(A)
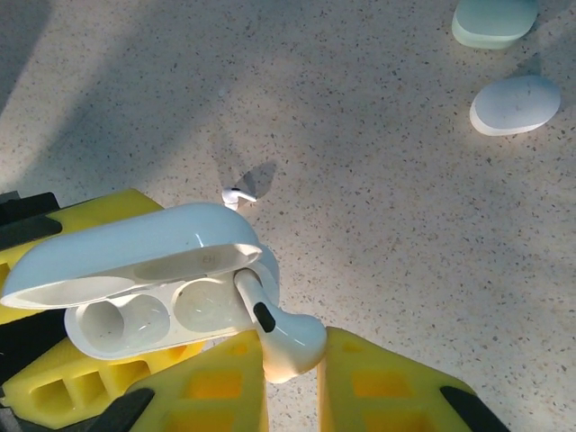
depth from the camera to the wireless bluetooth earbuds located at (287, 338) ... 79 mm.
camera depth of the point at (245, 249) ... 78 mm.
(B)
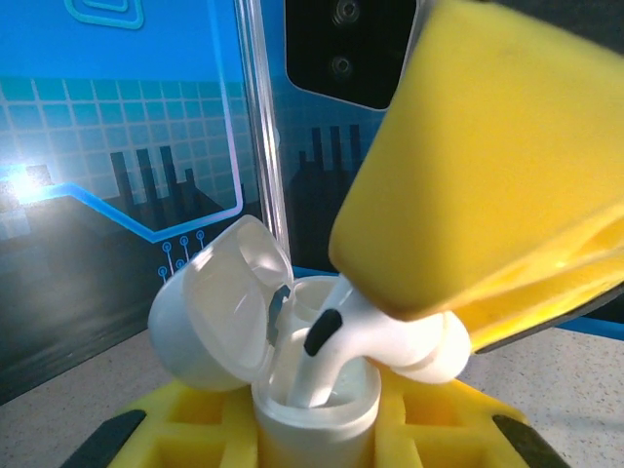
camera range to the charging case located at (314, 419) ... 60 mm.
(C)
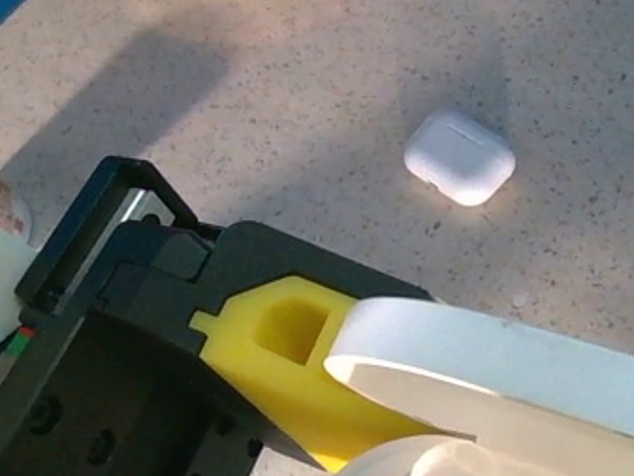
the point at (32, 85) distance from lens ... 553 mm.
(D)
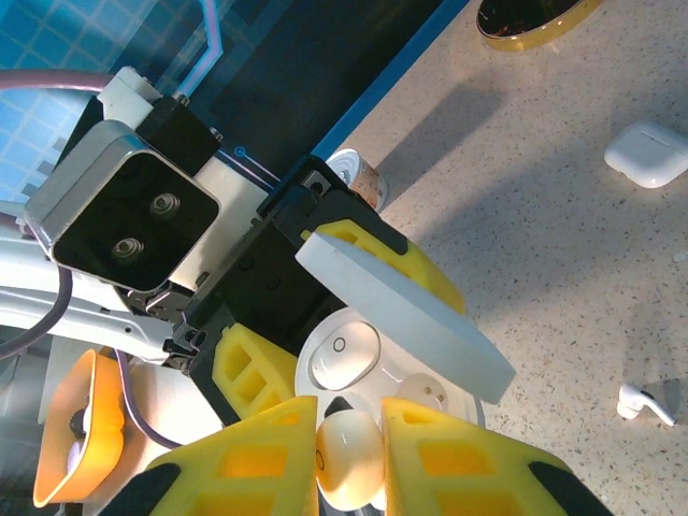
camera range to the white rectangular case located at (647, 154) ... 325 mm.
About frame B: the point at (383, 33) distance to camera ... 119 mm.
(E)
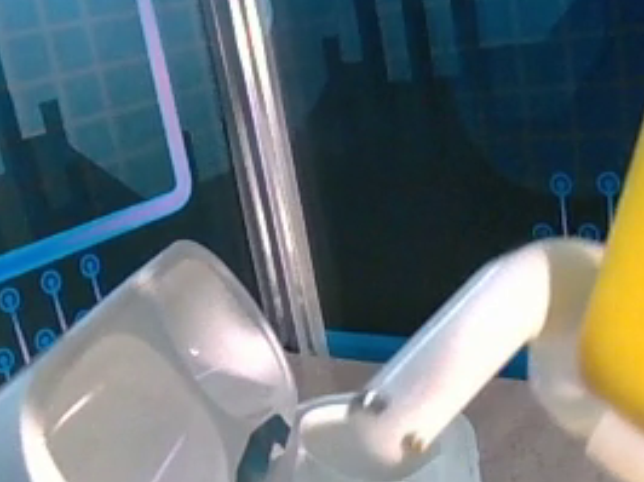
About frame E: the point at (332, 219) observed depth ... 839 mm.
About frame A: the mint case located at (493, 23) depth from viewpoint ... 276 mm.
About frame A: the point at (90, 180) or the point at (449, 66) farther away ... The point at (90, 180).
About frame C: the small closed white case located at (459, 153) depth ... 406 mm.
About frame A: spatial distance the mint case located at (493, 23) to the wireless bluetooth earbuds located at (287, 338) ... 313 mm.
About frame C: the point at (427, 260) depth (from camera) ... 402 mm.
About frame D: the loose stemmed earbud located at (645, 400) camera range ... 266 mm.
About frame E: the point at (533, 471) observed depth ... 557 mm.
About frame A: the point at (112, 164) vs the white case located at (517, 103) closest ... The white case located at (517, 103).
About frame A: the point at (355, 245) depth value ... 309 mm.
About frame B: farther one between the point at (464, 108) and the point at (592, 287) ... The point at (592, 287).
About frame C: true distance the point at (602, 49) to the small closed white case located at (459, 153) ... 118 mm.
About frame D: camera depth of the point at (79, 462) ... 622 mm.
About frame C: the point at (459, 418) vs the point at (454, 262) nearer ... The point at (459, 418).
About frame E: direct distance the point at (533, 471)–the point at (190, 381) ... 511 mm.
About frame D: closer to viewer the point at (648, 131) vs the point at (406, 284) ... The point at (406, 284).
